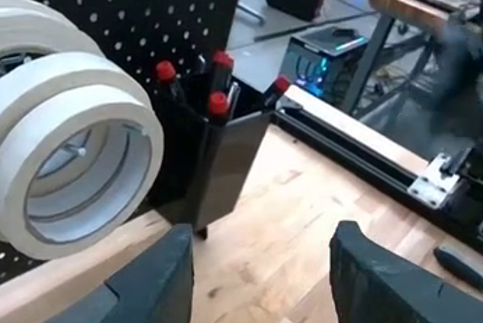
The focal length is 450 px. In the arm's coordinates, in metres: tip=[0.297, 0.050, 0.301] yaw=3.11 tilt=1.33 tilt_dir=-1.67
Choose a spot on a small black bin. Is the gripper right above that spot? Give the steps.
Small black bin: at (228, 158)
Spot straight below the gripper: below the image
Offset right in the image ≈ 0.028 m
Offset up in the image ≈ 0.257 m
Image right, in the arm's axes = (cos(yaw), sin(yaw)) = (cos(3.11), sin(3.11)) = (-1.000, 0.032)
Image up, in the arm's axes = (-sin(yaw), cos(yaw)) = (-0.032, -1.000)
Move = offset right × image right + offset up × image up = 0.028 × (-1.000, 0.032) + 0.257 × (-0.032, -1.000) = (-0.036, -0.256) m
Goal = tip + move = (0.297, 0.050) + (-0.036, -0.256) = (0.261, -0.206) m
Distance to move = √((-0.036)² + (-0.256)²) = 0.259 m
Lined up (within 0.02 m)? 0.259 ≥ 0.02, so no
